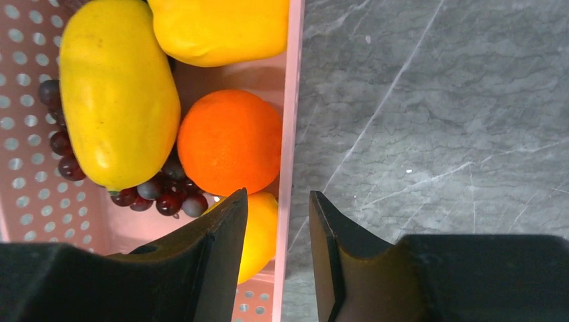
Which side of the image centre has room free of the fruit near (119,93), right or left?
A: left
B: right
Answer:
B: right
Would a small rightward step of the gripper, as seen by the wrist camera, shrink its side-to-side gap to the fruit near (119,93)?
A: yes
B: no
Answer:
B: no
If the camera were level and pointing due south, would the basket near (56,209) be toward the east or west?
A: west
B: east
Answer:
B: east
